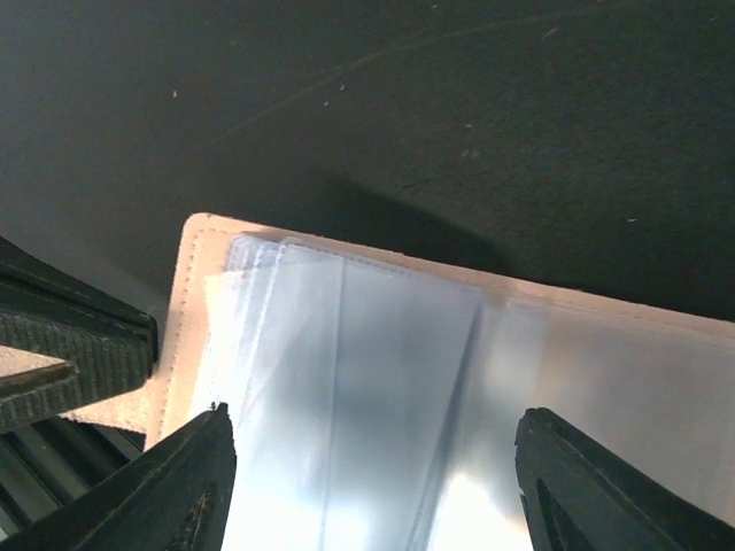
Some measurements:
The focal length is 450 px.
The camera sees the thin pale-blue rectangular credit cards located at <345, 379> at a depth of 12.3 centimeters.
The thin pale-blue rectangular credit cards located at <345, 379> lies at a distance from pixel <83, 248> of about 16.5 centimeters.
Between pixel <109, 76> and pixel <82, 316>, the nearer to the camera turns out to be pixel <82, 316>.
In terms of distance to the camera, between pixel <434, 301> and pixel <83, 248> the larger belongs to pixel <83, 248>.
